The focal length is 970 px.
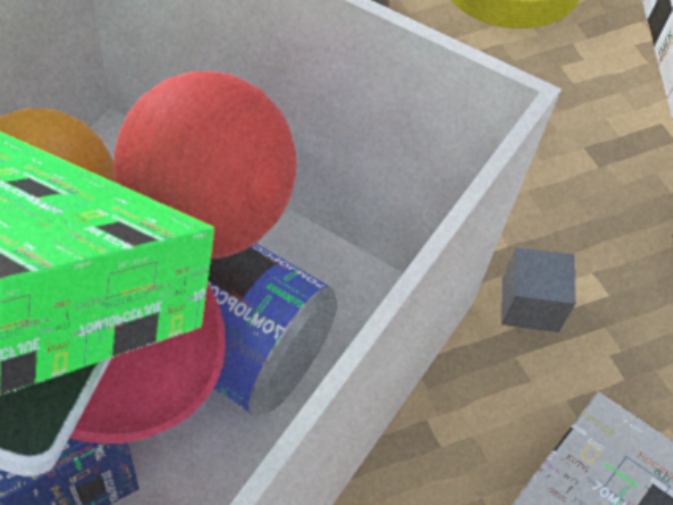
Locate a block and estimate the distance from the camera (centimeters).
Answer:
[539, 290], 52.1 centimeters

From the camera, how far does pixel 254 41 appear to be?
482mm

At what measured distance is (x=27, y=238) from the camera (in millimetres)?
292

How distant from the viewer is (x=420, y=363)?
484 millimetres

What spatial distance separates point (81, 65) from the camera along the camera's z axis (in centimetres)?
55.2

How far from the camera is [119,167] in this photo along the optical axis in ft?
1.285
